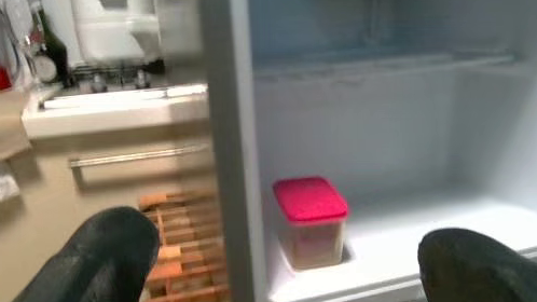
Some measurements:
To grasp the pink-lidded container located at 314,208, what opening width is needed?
2.3 inches
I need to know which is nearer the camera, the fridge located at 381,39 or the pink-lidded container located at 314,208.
the pink-lidded container
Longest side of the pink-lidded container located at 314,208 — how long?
3.9 inches
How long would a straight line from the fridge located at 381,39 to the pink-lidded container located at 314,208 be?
15.0 inches
